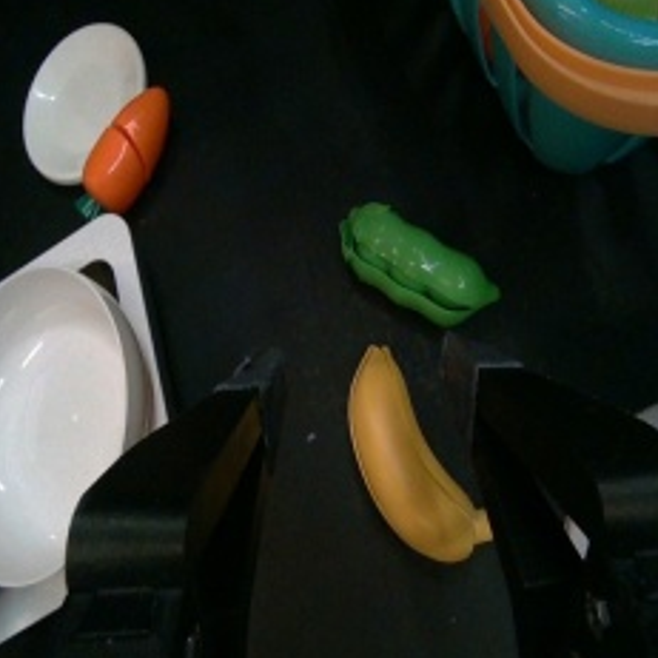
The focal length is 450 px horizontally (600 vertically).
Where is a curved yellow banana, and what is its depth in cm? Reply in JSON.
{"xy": [411, 465], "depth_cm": 22.3}
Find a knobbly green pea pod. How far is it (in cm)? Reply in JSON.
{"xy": [417, 260], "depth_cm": 24.6}
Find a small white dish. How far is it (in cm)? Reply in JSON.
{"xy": [81, 84], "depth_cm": 36.8}
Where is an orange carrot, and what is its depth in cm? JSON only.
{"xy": [132, 135], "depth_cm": 31.0}
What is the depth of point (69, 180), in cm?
33.6
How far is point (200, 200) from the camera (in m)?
0.318
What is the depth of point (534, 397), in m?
0.099
